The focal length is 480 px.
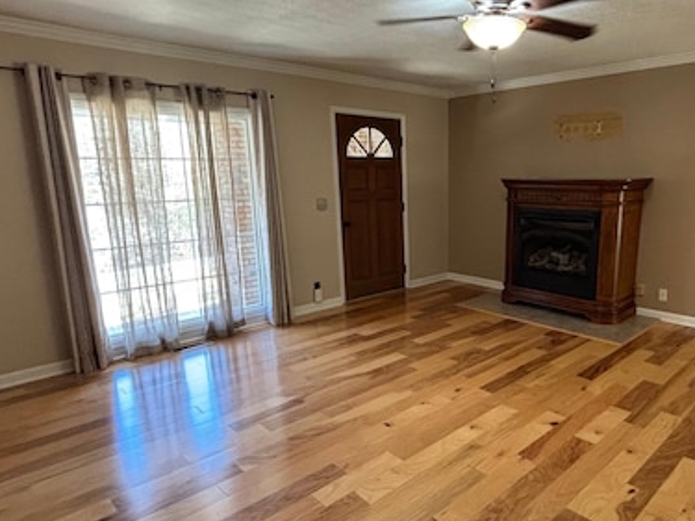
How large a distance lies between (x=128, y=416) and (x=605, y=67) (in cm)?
484

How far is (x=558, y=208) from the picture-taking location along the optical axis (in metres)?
4.39

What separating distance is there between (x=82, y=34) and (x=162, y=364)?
7.95 ft

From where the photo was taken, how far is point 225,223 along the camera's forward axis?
4.57 meters

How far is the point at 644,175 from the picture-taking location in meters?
4.16

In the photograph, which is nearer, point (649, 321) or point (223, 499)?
point (223, 499)

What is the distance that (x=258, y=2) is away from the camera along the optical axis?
306 cm

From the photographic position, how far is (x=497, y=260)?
18.8 feet

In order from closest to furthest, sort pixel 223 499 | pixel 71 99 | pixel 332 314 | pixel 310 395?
pixel 223 499 < pixel 310 395 < pixel 71 99 < pixel 332 314

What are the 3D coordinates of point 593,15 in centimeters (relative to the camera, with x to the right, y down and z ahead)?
(160, -157, 291)

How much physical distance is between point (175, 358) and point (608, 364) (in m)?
3.41

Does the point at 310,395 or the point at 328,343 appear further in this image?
the point at 328,343

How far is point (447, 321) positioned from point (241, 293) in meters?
1.97

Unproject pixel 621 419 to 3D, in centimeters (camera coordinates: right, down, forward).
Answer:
(161, 94, 253)

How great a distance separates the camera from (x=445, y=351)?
12.6ft

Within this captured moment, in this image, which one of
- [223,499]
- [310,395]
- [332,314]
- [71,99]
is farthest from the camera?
[332,314]

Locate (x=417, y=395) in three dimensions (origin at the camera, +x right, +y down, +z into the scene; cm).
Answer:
(49, 90, 311)

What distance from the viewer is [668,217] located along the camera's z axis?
158 inches

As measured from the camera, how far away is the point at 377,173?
557 cm

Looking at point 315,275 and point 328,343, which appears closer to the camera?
point 328,343

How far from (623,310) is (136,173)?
14.2 feet

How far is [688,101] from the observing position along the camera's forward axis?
3.76 meters

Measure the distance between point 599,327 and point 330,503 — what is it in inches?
120
